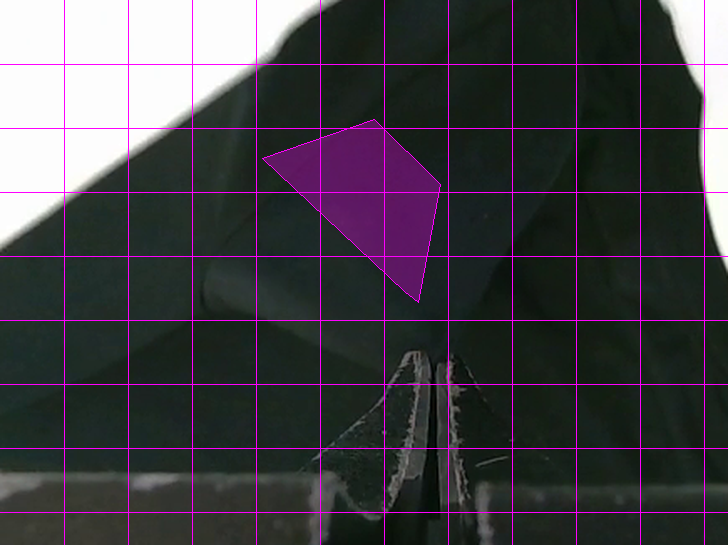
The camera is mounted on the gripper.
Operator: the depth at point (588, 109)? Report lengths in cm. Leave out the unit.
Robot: 29.7
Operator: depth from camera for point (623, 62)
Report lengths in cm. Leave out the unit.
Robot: 29.2
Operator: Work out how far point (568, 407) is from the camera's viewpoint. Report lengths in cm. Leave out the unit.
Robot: 32.3
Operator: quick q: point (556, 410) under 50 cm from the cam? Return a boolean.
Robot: True
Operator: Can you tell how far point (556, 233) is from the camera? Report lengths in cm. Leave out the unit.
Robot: 31.1
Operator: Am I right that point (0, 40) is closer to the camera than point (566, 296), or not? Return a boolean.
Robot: False
